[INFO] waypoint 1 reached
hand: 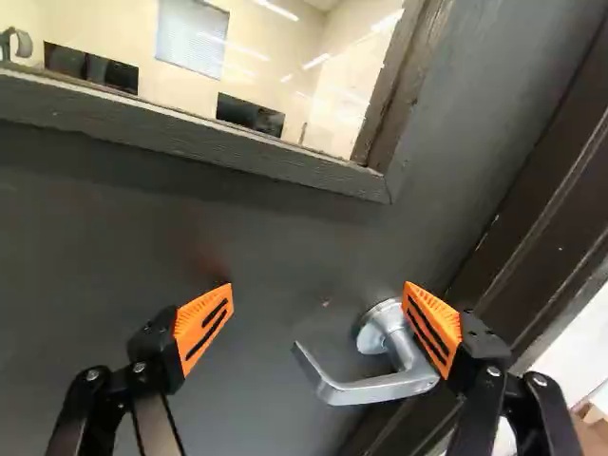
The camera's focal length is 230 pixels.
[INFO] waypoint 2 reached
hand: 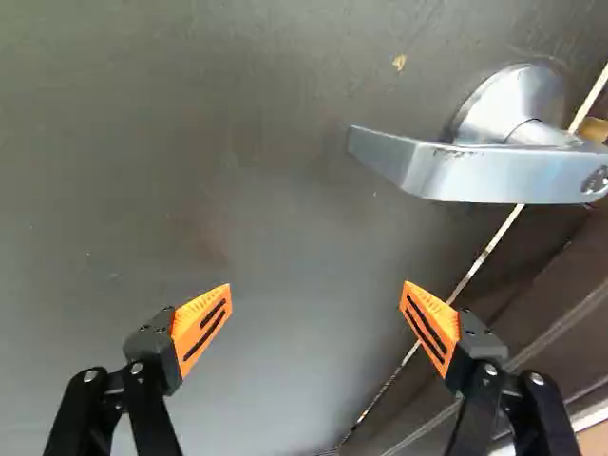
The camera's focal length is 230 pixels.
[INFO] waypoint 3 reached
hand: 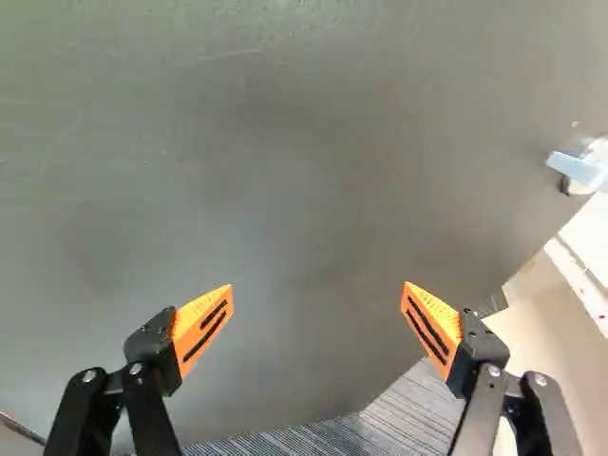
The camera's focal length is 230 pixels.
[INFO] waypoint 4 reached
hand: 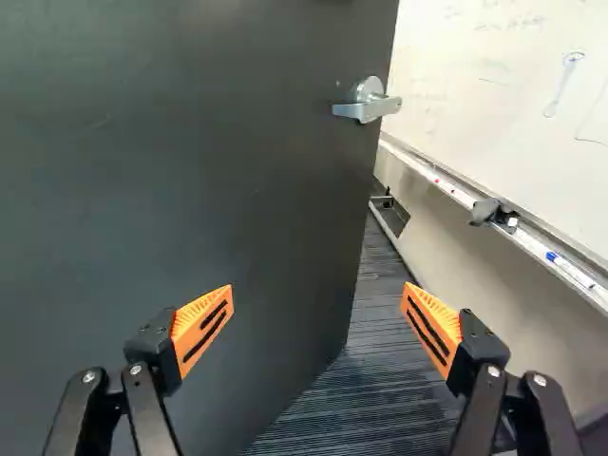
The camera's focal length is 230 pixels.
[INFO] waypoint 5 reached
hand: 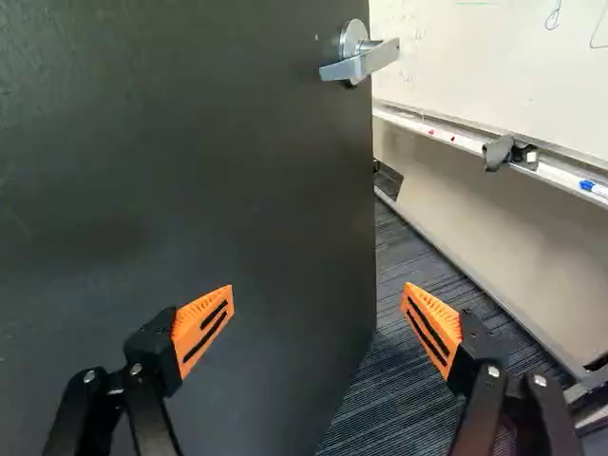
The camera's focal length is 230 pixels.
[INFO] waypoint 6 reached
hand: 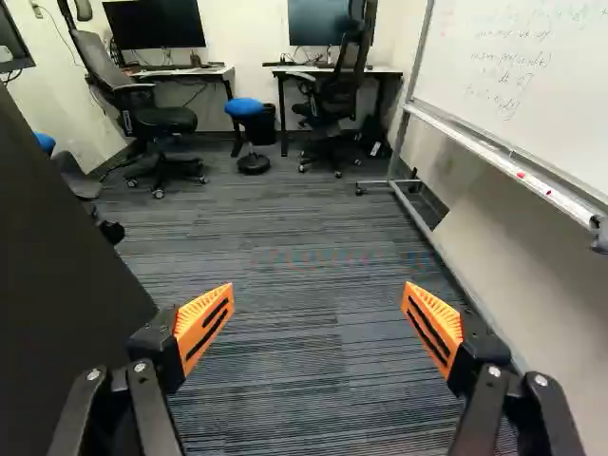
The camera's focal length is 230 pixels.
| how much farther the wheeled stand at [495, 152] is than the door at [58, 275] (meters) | 0.351 |
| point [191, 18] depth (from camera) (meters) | 2.029 |
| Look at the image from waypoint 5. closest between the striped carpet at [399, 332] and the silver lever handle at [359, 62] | silver lever handle |
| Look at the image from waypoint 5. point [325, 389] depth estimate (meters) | 0.678 |
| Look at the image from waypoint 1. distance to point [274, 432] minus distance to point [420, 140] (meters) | 0.138 |
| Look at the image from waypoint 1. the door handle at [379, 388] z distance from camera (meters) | 0.193 |
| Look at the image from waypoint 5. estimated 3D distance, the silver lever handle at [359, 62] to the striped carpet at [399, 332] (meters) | 1.028 |
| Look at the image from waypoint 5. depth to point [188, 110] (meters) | 0.190 |
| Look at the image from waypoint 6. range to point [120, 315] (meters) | 0.732 |
